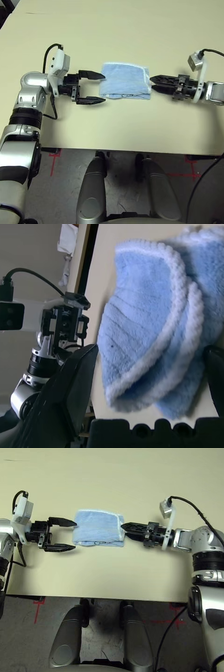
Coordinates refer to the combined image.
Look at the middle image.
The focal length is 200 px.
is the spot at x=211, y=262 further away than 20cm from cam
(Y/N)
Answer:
N
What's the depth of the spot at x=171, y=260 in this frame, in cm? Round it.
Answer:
12cm
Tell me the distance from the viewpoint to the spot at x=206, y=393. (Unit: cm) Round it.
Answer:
13cm
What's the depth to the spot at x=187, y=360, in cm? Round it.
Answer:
12cm
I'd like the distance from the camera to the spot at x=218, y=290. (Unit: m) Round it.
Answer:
0.11m
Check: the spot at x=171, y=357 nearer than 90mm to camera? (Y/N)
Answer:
N
